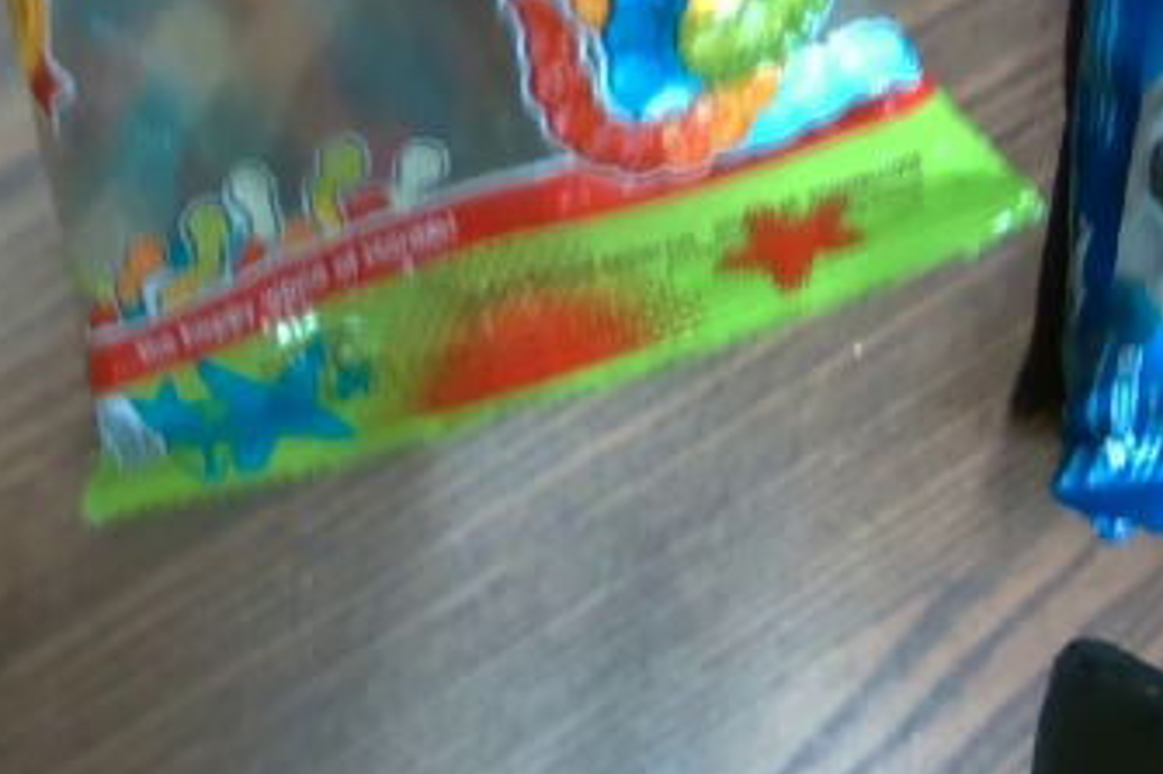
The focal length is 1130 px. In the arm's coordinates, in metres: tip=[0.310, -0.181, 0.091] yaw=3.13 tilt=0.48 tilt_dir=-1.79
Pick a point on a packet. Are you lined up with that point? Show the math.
Packet: pixel (498, 123)
Going straight down, the gripper lands at: (357, 507)
Error right in the picture ≈ 0.015 m
Error up in the picture ≈ 0.059 m
Picture right, in the arm's axes = (cos(yaw), sin(yaw)) = (cos(3.13), sin(3.13)) = (-1.000, 0.012)
Picture up, in the arm's axes = (-sin(yaw), cos(yaw)) = (-0.012, -1.000)
Move = error right · picture right + error up · picture up = 0.015 · (-1.000, 0.012) + 0.059 · (-0.012, -1.000) = (-0.016, -0.059) m
Goal = tip + move = (0.310, -0.181) + (-0.016, -0.059) = (0.294, -0.240) m
Distance to move = √((-0.016)² + (-0.059)²) = 0.061 m
Lined up (within 0.02 m)? 0.061 ≥ 0.02, so no
